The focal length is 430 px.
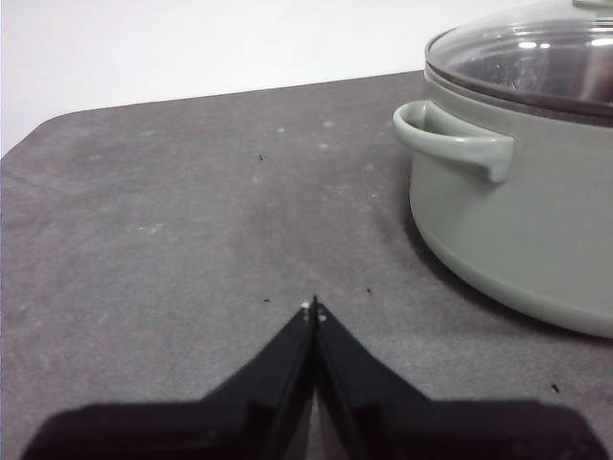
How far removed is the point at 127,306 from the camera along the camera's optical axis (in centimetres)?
31.4

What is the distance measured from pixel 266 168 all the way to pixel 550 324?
32.3 centimetres

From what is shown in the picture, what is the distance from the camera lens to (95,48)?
69.4cm

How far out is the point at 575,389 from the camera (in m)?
0.231

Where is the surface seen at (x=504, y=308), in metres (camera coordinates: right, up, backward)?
(0.123, -0.050, -0.281)

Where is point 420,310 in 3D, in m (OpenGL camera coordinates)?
(0.070, -0.053, -0.286)

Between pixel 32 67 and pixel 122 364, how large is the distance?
63.9cm

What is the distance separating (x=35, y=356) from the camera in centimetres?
28.2

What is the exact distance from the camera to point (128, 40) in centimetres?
69.3

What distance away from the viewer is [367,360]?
0.310 ft

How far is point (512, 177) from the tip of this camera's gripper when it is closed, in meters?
0.142

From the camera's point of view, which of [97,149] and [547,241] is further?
[97,149]

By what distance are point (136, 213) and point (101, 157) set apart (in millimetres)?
181

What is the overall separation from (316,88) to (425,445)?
72.6 cm

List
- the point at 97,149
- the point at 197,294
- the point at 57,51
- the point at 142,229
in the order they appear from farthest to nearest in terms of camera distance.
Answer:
the point at 57,51
the point at 97,149
the point at 142,229
the point at 197,294

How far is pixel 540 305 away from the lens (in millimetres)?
244

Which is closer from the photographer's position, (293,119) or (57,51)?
(293,119)

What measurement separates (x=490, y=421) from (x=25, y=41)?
84.2 centimetres

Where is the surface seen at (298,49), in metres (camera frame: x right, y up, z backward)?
(-0.025, 0.304, -0.731)

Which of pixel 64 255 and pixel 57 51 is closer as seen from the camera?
pixel 64 255

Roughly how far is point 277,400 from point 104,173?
0.505 metres

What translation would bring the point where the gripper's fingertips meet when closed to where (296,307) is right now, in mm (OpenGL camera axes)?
(-12, -26, -166)

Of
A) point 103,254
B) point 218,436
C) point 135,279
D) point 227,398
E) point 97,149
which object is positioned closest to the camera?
point 218,436

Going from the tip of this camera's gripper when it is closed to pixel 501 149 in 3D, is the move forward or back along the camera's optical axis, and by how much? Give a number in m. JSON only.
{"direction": "forward", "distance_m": 0.081}

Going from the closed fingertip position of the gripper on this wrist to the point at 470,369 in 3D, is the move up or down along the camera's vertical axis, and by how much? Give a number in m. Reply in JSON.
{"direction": "down", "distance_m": 0.051}

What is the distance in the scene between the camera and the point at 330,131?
0.562m

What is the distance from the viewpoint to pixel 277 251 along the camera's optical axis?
355 mm
